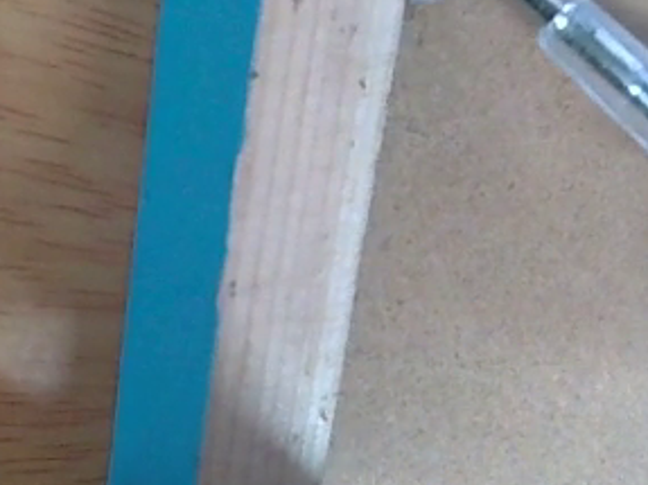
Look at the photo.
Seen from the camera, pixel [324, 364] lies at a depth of 3.2 inches.
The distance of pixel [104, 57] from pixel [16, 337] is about 1.2 inches.
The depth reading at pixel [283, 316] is 3.1 inches.
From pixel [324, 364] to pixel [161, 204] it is 0.8 inches.
